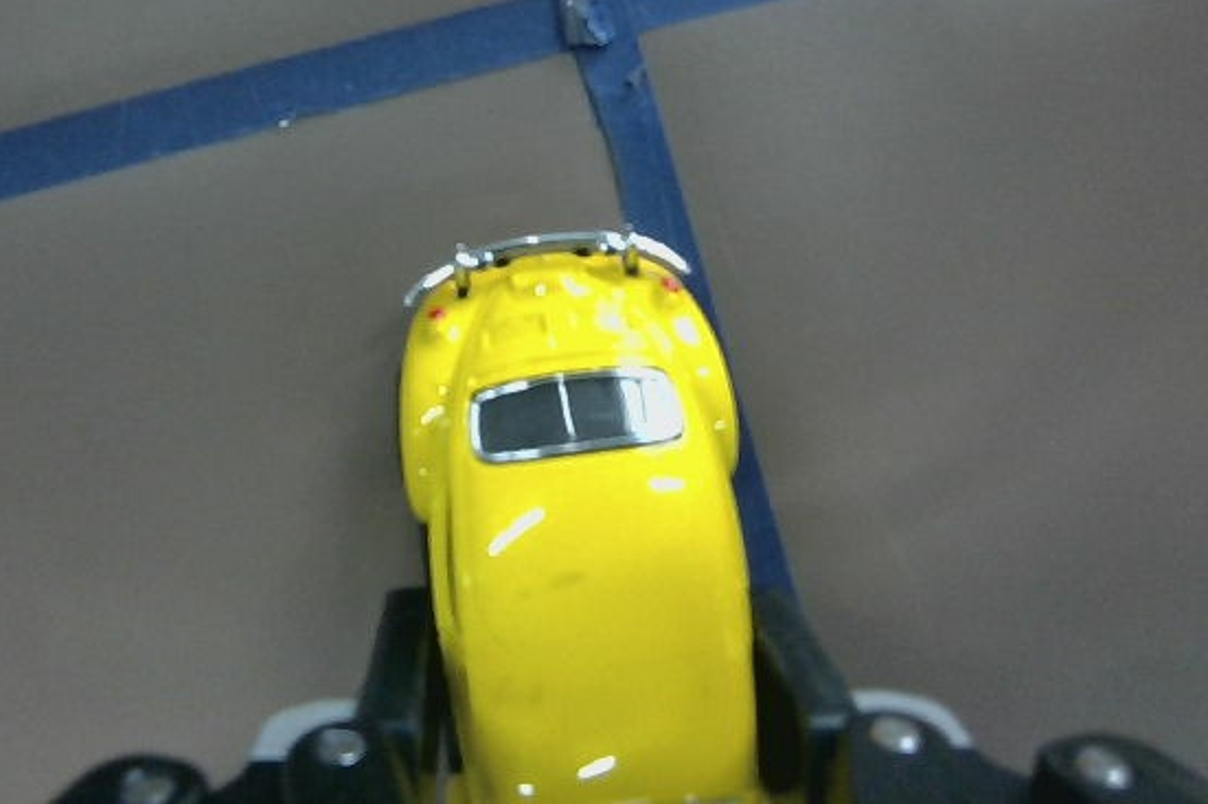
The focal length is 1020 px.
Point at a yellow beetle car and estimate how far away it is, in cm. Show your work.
Location: (566, 399)
Opposite edges: (428, 531), (735, 511)
Apparent span = √((735 - 428)² + (531 - 511)²) = 308 px
Physical span ≈ 3.9 cm
Distance = focal length × physical span / apparent span = 1020 × 3.9 / 308 = 12.9 cm
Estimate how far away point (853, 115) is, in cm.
16.4
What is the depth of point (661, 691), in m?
0.122
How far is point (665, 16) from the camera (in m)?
0.162
